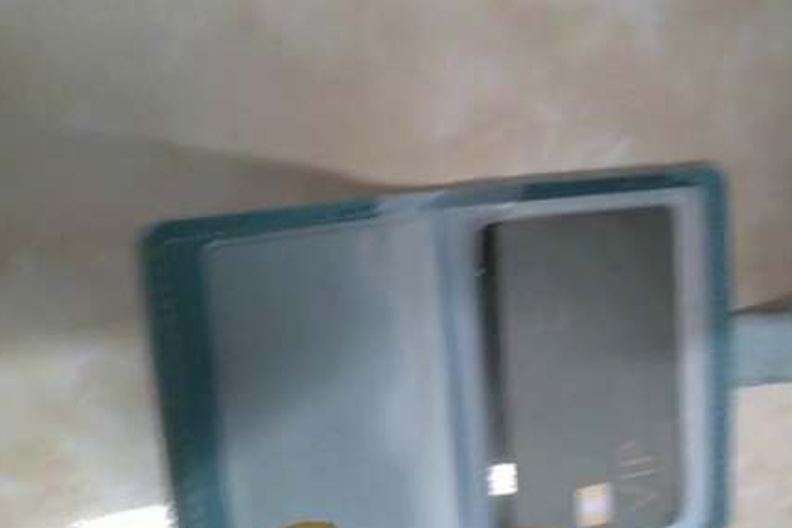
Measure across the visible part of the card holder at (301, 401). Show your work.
Physical size ~ 15.0 cm
Edges: (169, 457), (730, 386)
Size in pixels = sqrt((730 - 169)**2 + (457 - 386)**2) = 565 px
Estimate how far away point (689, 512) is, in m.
0.20
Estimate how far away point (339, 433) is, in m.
0.17
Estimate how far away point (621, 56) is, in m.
0.18
